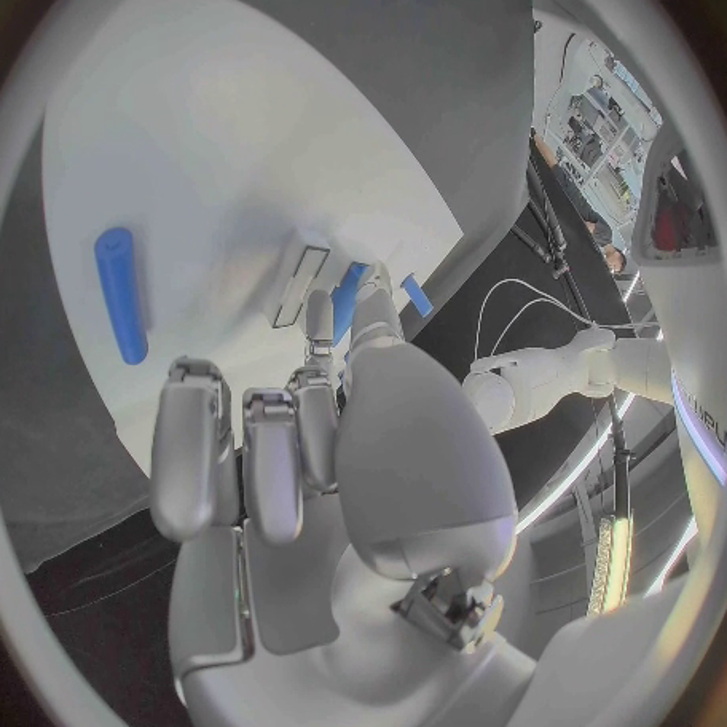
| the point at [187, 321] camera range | 9cm |
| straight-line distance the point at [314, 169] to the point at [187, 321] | 9cm |
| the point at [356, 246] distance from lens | 15cm |
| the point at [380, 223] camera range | 15cm |
